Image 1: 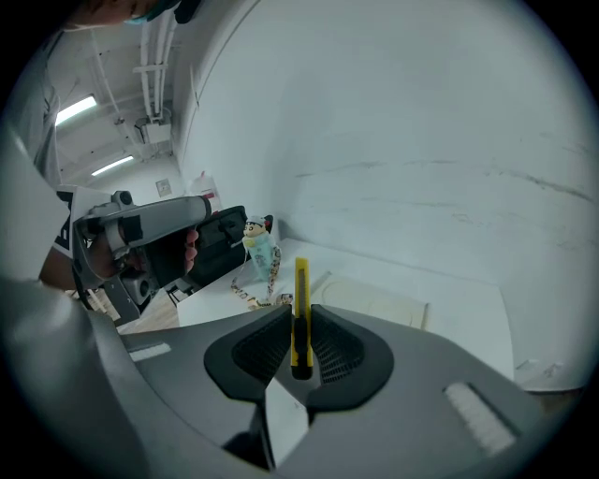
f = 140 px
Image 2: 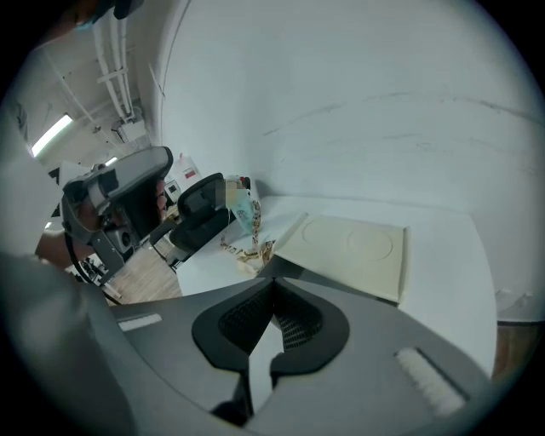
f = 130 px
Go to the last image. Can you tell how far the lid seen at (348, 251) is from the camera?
20.0 cm

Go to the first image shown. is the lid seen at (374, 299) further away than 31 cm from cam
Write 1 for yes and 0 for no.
0

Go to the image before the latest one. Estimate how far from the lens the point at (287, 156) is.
53.5 cm

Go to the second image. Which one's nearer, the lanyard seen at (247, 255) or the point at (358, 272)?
The point at (358, 272)

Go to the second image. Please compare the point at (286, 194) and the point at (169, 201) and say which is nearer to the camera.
The point at (286, 194)

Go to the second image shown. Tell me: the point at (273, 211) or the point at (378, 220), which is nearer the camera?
The point at (378, 220)

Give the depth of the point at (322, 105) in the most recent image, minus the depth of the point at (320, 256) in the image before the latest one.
-24.5 cm

